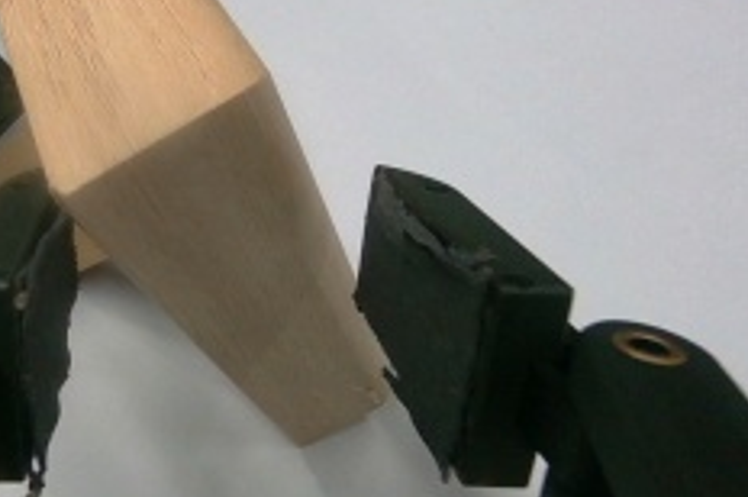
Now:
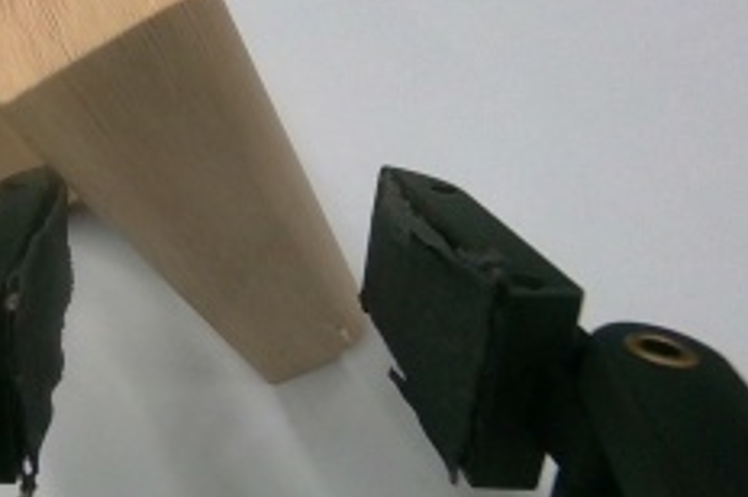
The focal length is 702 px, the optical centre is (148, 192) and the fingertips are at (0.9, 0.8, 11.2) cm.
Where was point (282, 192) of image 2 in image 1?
[324, 260]
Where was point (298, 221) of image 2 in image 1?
[335, 289]
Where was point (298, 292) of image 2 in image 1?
[331, 357]
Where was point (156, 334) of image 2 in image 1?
[179, 395]
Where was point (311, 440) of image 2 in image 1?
out of view
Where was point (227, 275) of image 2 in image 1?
[261, 342]
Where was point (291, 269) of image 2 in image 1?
[328, 335]
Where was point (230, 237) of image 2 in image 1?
[274, 308]
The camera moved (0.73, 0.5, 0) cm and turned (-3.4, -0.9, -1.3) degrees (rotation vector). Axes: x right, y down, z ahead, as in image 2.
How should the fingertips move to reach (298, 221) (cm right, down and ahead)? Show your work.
Same point in image 1: (335, 289)
Lens distortion: small
Without the rotation = (335, 289) rotated by (3.4, 0.9, 1.3) degrees = (344, 251)
Parallax in x = 344 - 298 = 46 px
Pixels from centre = 344 - 148 = 196 px
Depth = (focal length · move right - pixels from centre · move ahead) / parallax = (702 · 0.73 - 196 · 0) / 46 = (512.46 - 0) / 46 = 512.46 / 46 = 11.1 cm
Right of the camera = (x - centre x) · depth / focal length = (298 - 148) · 11.1 / 702 = 2.4 cm
Down from the camera = (y - centre y) · depth / focal length = (221 - 192) · 11.1 / 702 = 0.5 cm
Offset = (right, down, depth) - fingertips = (2.4, 0.5, 11.1) - (0.9, 0.8, 11.2) = (1.5, -0.3, -0.1) cm
Would the fingertips close on that exact spot? yes
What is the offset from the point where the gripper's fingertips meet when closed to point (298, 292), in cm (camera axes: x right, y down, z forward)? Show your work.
Same point in image 1: (331, 357)
Lens distortion: small
Without the rotation = (331, 357) rotated by (3.4, 0.9, 1.3) degrees = (337, 318)
Parallax in x = 337 - 298 = 39 px
Pixels from centre = 337 - 148 = 189 px
Depth = (focal length · move right - pixels from centre · move ahead) / parallax = (702 · 0.73 - 189 · 0) / 39 = (512.46 - 0) / 39 = 512.46 / 39 = 13.1 cm
Right of the camera = (x - centre x) · depth / focal length = (298 - 148) · 13.1 / 702 = 2.8 cm
Down from the camera = (y - centre y) · depth / focal length = (292 - 192) · 13.1 / 702 = 1.9 cm
Offset = (right, down, depth) - fingertips = (2.8, 1.9, 13.1) - (0.9, 0.8, 11.2) = (1.9, 1.1, 1.9) cm
Would the fingertips close on that exact spot? maybe
